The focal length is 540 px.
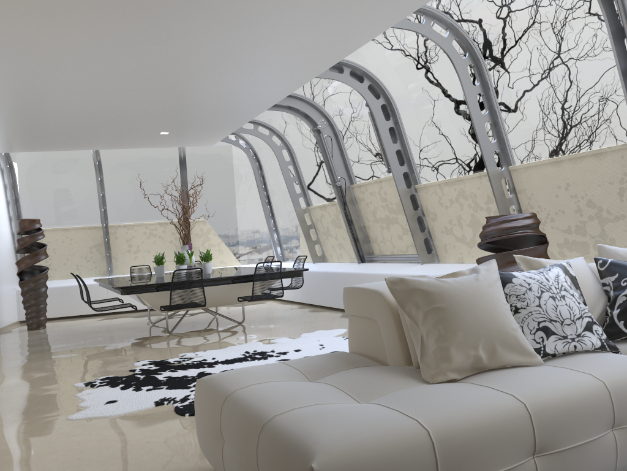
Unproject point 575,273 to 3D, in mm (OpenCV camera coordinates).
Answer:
(1458, 209, 3017)

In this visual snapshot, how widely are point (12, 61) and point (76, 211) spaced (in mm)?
5961

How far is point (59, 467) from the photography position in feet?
9.64

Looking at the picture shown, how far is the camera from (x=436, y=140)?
20.9 ft

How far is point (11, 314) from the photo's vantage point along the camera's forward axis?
962 centimetres

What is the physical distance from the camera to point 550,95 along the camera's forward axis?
493 cm

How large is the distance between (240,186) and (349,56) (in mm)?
5132

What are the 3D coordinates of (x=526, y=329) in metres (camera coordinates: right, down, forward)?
(1.02, 0.45, 2.60)

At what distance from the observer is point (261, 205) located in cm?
1119

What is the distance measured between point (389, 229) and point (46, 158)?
6495 millimetres

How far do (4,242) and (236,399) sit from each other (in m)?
8.81

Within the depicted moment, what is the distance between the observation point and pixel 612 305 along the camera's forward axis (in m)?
2.88

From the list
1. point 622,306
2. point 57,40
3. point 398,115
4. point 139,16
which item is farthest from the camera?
point 398,115

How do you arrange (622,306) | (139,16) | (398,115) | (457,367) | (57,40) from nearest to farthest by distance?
(457,367) → (622,306) → (139,16) → (57,40) → (398,115)

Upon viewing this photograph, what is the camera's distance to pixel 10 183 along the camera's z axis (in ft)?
32.3

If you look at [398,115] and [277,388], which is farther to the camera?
[398,115]

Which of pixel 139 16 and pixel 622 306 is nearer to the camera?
pixel 622 306

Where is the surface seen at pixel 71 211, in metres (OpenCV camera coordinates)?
(-4.62, -0.45, 10.36)

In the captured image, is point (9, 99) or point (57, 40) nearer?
point (57, 40)

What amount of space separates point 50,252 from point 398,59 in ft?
25.3

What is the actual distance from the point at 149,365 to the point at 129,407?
1.45 metres

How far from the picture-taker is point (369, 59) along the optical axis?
6.36 m

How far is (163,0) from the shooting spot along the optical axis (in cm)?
385
